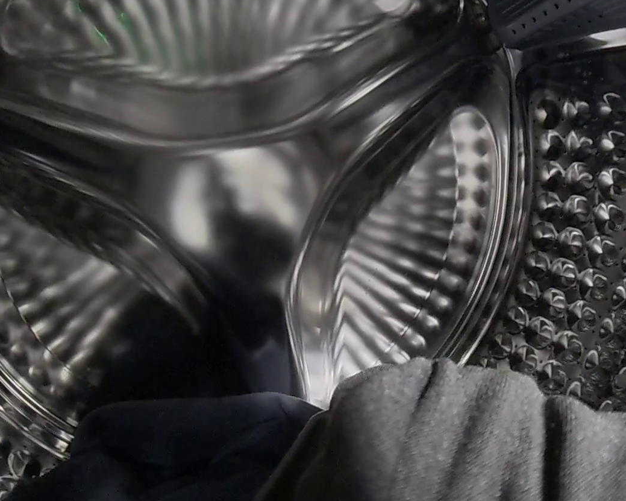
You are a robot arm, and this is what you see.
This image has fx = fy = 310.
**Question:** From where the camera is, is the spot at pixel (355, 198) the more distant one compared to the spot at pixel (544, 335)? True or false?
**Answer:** False.

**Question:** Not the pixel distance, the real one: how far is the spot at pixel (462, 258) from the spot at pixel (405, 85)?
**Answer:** About 6.7 inches.

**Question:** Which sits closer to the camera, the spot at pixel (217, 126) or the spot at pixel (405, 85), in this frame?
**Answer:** The spot at pixel (217, 126).

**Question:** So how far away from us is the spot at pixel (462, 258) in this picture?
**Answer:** About 11.0 inches.

